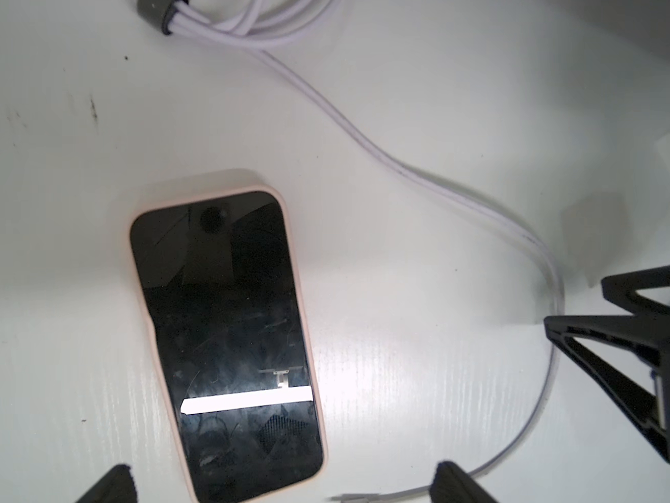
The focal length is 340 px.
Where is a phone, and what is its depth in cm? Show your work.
Position in the image: (210, 249)
Edges: (200, 199), (264, 493)
Span in the image = √((264 - 200)² + (493 - 199)²) = 301 px
Physical span ≈ 14.6 cm
Distance from the camera = focal length × physical span / span in the image = 340 × 14.6 / 301 = 16.5 cm
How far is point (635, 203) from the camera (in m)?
0.21
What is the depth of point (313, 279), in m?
0.18
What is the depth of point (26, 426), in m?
0.16
